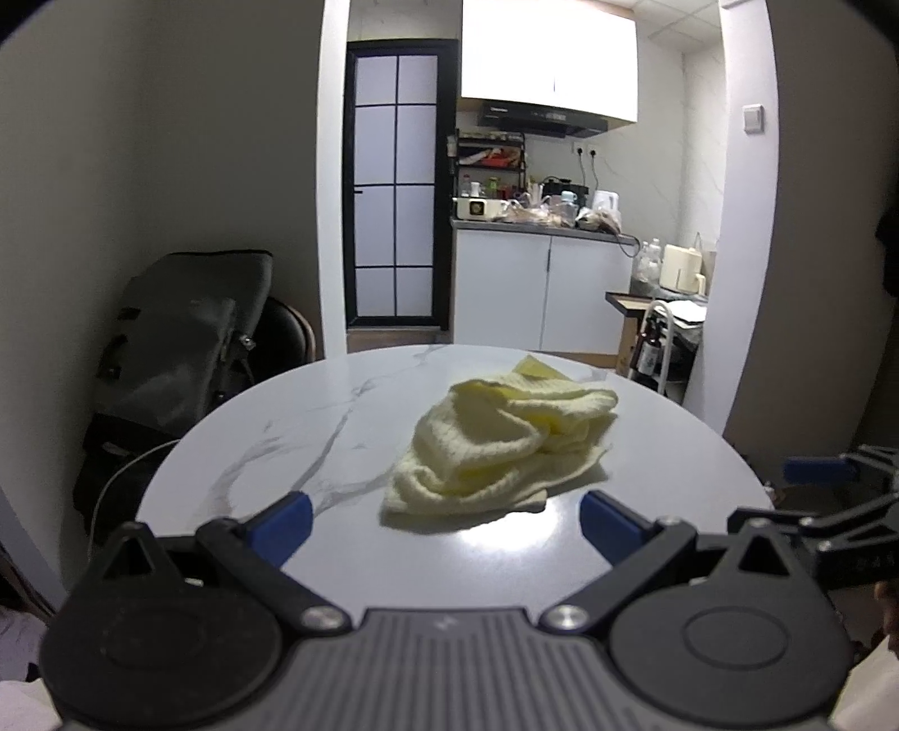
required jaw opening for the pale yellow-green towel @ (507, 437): 0.10 m.
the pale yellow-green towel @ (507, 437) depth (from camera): 0.32 m.
